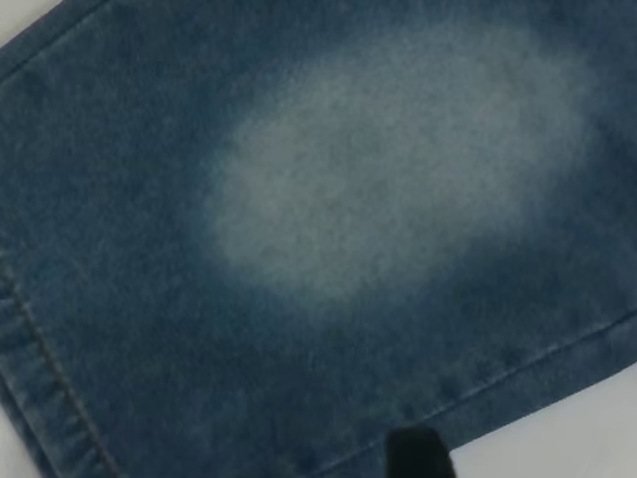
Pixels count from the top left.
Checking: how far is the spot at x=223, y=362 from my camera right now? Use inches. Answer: around 11.3 inches
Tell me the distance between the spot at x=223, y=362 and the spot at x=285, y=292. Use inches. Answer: around 1.2 inches
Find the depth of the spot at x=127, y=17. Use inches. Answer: around 11.1 inches
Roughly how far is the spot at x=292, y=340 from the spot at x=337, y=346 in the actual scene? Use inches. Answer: around 0.6 inches
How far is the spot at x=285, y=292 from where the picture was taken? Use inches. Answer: around 11.5 inches
